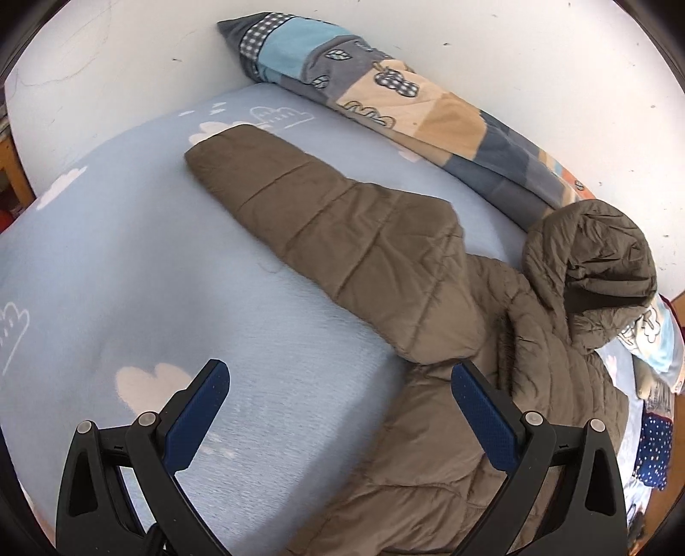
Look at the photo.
Query: Camera distance of the surface at x=510, y=87 (cm)?
Result: 53.8
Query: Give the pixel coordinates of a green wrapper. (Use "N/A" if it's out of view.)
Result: N/A
Query: Any bed in view? Reply YES or NO.
Result: YES
Query: What's nearer the camera in this picture, the surface at x=486, y=157 or the surface at x=315, y=377?
Result: surface at x=315, y=377
Query: I'd like the distance from the camera to the brown jacket at x=385, y=273. Report lengths in cm. (Use "N/A" if it's out of view.)
Result: 22.4
